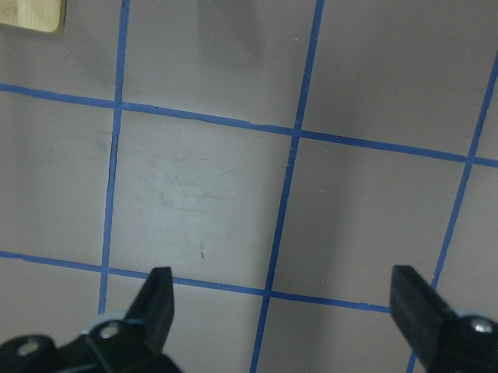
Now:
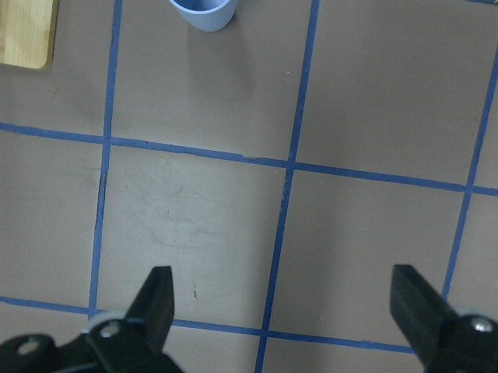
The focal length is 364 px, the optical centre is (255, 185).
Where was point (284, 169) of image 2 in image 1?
[290, 137]
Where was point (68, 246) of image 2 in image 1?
[82, 207]
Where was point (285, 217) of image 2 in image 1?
[290, 184]
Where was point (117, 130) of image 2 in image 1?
[128, 95]
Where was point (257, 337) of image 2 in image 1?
[261, 297]
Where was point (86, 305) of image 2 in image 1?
[99, 263]
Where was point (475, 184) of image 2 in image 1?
[476, 155]
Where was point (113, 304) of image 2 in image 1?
[125, 263]
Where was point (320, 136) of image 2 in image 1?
[327, 105]
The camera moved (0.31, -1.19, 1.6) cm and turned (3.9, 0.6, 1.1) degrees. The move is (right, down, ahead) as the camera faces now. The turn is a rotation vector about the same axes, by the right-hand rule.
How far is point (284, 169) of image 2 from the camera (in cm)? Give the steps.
Same point in image 1: (290, 137)
Lens distortion: small
Corrected for the turn = (290, 137) rotated by (-3.9, -0.6, -1.1) degrees = (285, 161)
Parallax in y = 161 − 169 = -8 px, too small to triangulate
Depth by eye ≈ 47.5 cm
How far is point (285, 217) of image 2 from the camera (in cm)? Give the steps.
Same point in image 1: (290, 184)
Lens distortion: small
Corrected for the turn = (290, 184) rotated by (-3.9, -0.6, -1.1) degrees = (286, 208)
Parallax in y = 208 − 217 = -9 px, too small to triangulate
Depth by eye ≈ 48.4 cm
